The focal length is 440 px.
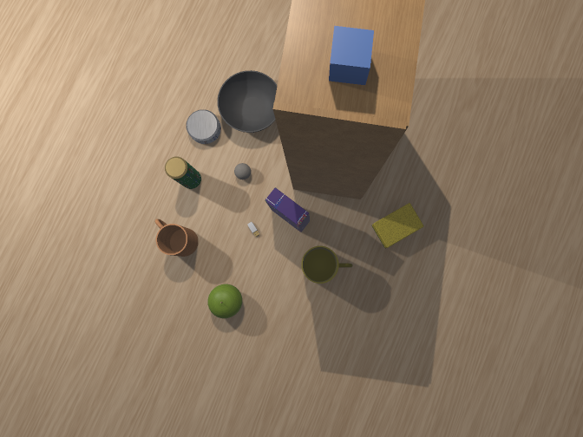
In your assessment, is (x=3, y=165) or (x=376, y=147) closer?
(x=376, y=147)

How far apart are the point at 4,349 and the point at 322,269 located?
81.4 cm

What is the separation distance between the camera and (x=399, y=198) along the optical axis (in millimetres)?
1133

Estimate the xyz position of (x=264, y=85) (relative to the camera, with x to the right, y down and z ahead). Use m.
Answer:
(-0.071, -0.353, 1.163)

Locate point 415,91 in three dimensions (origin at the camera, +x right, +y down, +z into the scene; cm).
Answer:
(34.0, -34.7, 116.6)

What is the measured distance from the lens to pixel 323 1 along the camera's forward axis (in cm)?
60.0

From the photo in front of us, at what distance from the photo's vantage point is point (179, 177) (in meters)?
1.034

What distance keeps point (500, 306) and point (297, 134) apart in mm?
756

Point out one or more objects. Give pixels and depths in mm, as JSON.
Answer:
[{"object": "bowl", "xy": [247, 101], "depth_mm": 1182}, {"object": "can", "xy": [203, 127], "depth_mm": 1147}, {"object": "ball", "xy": [242, 171], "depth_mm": 1120}, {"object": "mug", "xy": [321, 264], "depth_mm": 1118}]

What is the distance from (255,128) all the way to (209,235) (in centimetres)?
30.3

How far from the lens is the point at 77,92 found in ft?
3.980

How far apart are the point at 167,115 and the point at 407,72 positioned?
78.5 centimetres

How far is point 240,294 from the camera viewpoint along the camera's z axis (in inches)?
42.66

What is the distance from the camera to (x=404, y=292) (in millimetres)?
1102

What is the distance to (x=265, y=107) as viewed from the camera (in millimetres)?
1177

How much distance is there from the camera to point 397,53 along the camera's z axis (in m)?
0.586

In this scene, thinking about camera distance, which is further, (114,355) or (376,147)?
(114,355)

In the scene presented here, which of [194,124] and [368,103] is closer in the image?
[368,103]
